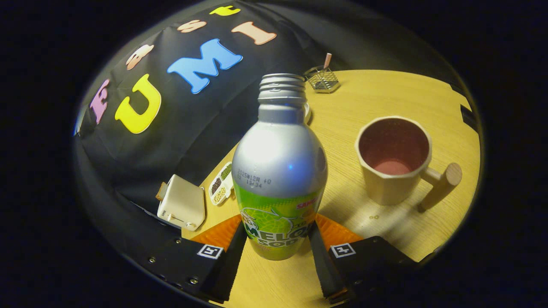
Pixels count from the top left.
The distance from the camera to the wooden table located at (385, 98) is 27.6 centimeters.
The silver bottle located at (279, 171) lies at roughly 7.1 centimeters from the camera.
The small white toaster-like box located at (182, 207) has a depth from the camera of 32.3 centimeters.
From the small white toaster-like box located at (182, 207) to the silver bottle located at (279, 171) it is 41.2 centimeters.
The z-distance from the camera to the spot at (302, 191) is 7.5 centimeters.
The range from the camera to the spot at (291, 228) is 9.2 centimeters.
